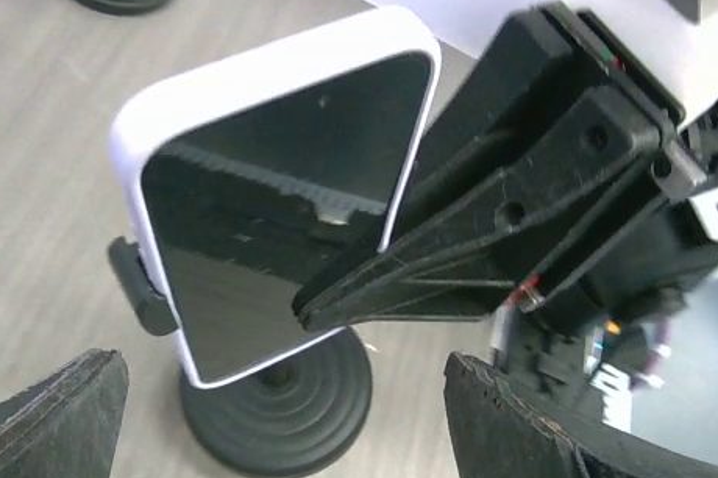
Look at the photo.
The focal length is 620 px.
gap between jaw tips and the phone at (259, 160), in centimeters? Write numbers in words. five centimetres
